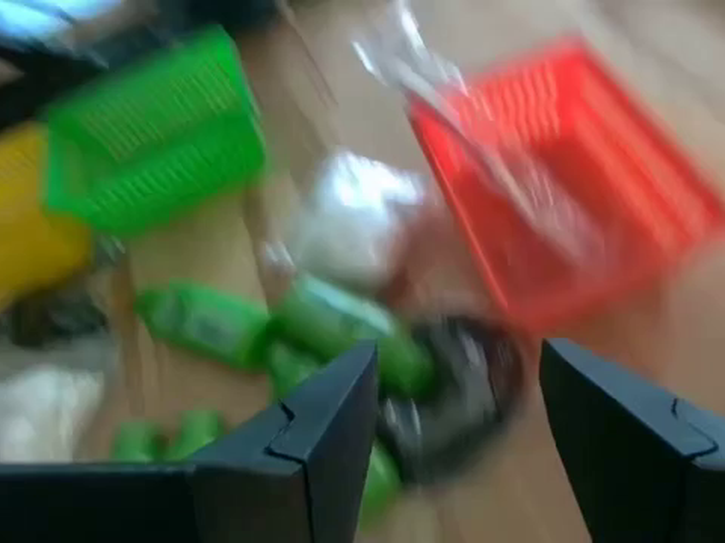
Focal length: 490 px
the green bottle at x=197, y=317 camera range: 28 centimetres
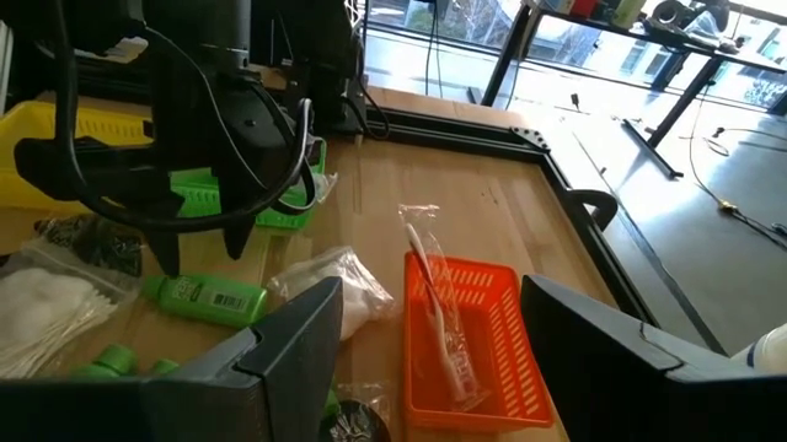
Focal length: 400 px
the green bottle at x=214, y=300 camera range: 33 centimetres
